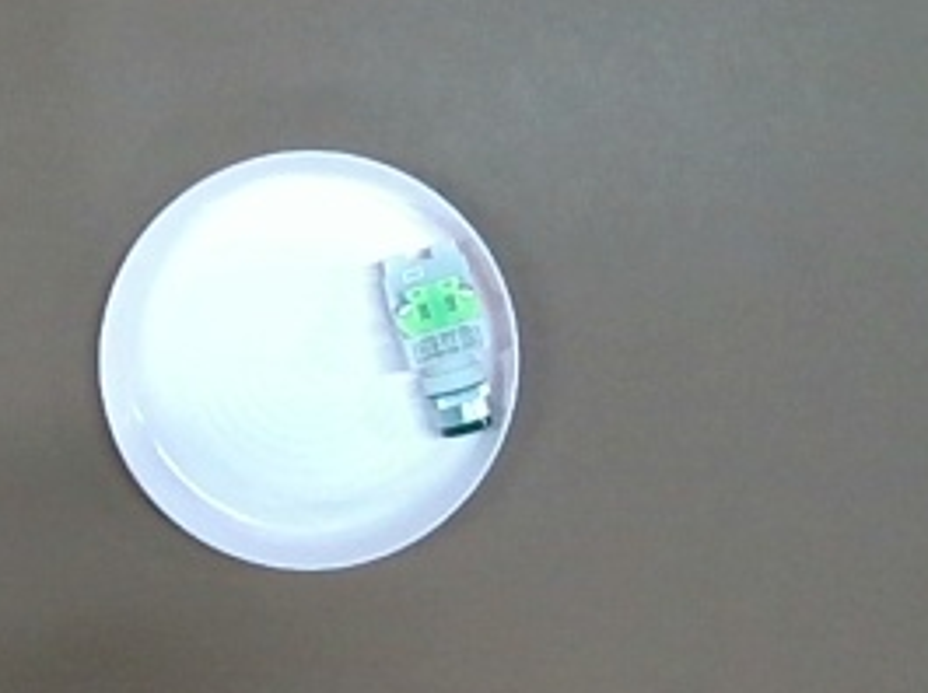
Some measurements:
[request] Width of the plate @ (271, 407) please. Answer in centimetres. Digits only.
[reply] 18.3
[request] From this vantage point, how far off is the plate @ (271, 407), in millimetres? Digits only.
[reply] 610
